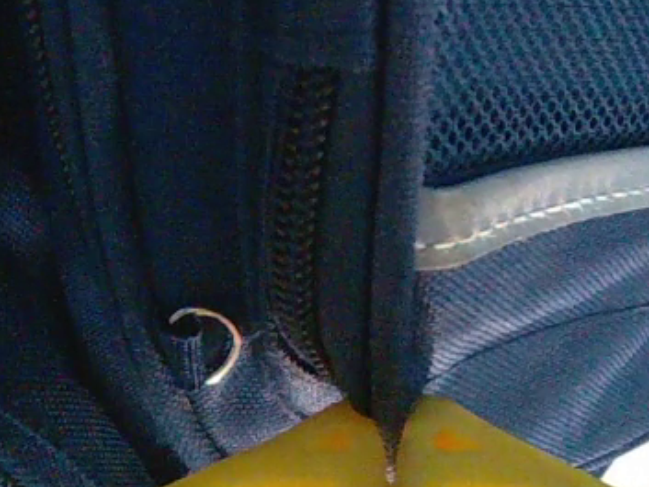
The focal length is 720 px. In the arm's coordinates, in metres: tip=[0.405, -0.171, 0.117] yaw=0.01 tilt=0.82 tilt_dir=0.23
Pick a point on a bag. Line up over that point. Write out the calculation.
Bag: at (144, 239)
Spot straight below the gripper: (277, 373)
Gap right in the picture ≈ -0.013 m
Gap up in the picture ≈ 0.022 m
Picture right, in the arm's axes = (cos(yaw), sin(yaw)) = (cos(0.01), sin(0.01)) = (1.000, 0.010)
Picture up, in the arm's axes = (-sin(yaw), cos(yaw)) = (-0.010, 1.000)
Move = gap right × picture right + gap up × picture up = -0.013 × (1.000, 0.010) + 0.022 × (-0.010, 1.000) = (-0.013, 0.022) m
New position = tip + move = (0.405, -0.171) + (-0.013, 0.022) = (0.392, -0.149) m
Distance to move = √((-0.013)² + 0.022²) = 0.026 m
Lined up to begin with (within 0.02 m)? 0.026 ≥ 0.02, so no
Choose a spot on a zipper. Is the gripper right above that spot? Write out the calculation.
Zipper: at (311, 87)
Spot straight below the gripper: (277, 373)
Gap right in the picture ≈ -0.006 m (measured parallel to the ground, though from here the point appears right of the landing spot)
Gap up in the picture ≈ 0.046 m
Picture right, in the arm's axes = (cos(yaw), sin(yaw)) = (cos(0.01), sin(0.01)) = (1.000, 0.010)
Picture up, in the arm's axes = (-sin(yaw), cos(yaw)) = (-0.010, 1.000)
Move = gap right × picture right + gap up × picture up = -0.006 × (1.000, 0.010) + 0.046 × (-0.010, 1.000) = (-0.006, 0.046) m
New position = tip + move = (0.405, -0.171) + (-0.006, 0.046) = (0.399, -0.125) m
Distance to move = √((-0.006)² + 0.046²) = 0.046 m
Lined up (within 0.02 m)? 0.046 ≥ 0.02, so no
